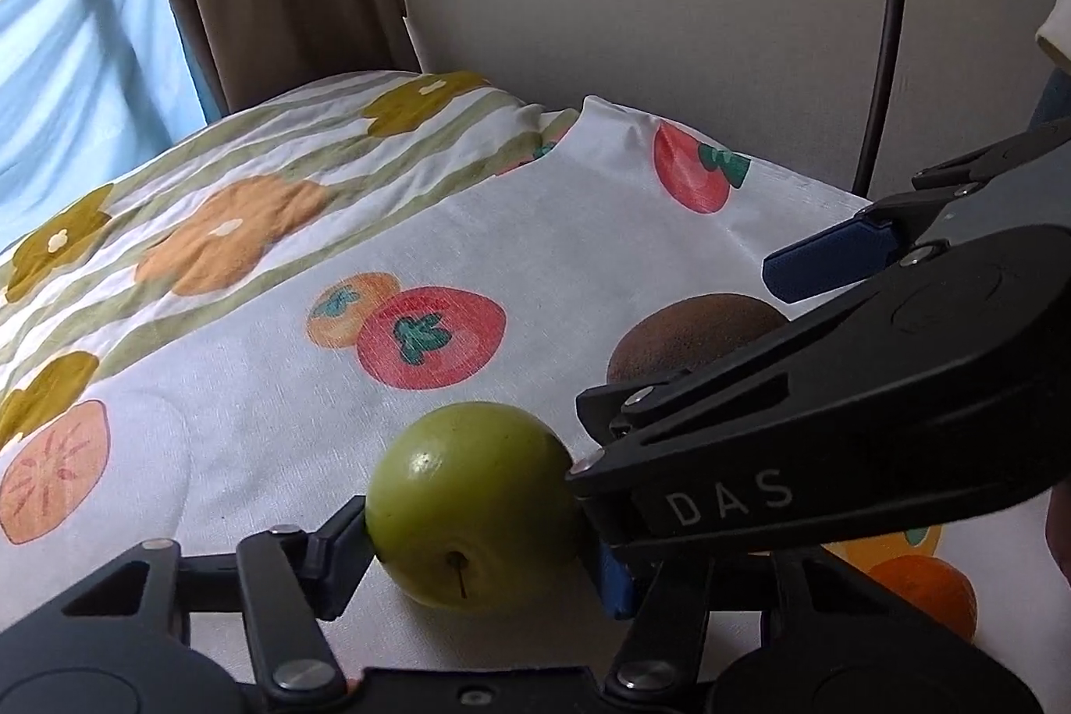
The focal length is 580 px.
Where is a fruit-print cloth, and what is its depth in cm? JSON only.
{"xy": [509, 290], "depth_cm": 24.7}
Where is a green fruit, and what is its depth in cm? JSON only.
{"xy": [470, 509], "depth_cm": 11.7}
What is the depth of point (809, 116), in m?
0.604
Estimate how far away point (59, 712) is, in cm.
4.4
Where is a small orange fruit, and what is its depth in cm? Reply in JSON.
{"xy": [934, 586], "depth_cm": 10.0}
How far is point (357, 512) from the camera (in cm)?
13.1
